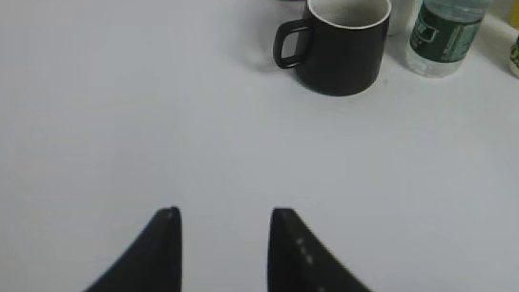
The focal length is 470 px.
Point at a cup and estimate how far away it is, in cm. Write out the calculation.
Location: (342, 28)
Endpoints: (283, 24), (383, 46)
Span in pixels = sqrt((383 - 283)^2 + (46 - 24)^2) = 102 px
Real span ≈ 10.1 cm
Depth = focal length * real span / span in pixels = 470 * 10.1 / 102 = 46.5 cm
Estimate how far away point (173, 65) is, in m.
0.528
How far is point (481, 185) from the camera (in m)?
0.407
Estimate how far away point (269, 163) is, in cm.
43.0
